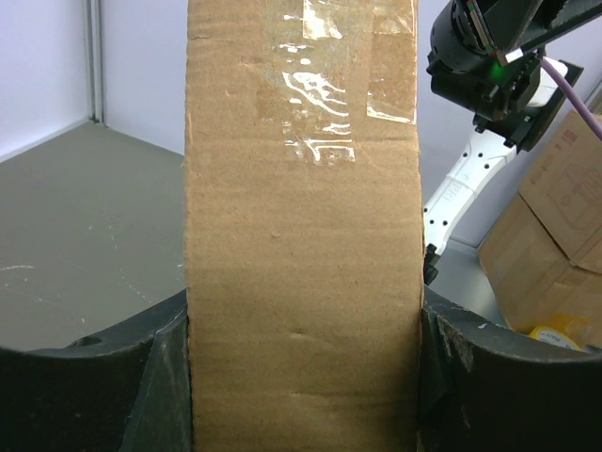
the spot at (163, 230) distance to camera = 0.656 metres
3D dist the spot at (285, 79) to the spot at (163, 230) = 0.616 metres
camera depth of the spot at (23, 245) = 0.545 metres
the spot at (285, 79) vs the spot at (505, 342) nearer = the spot at (505, 342)
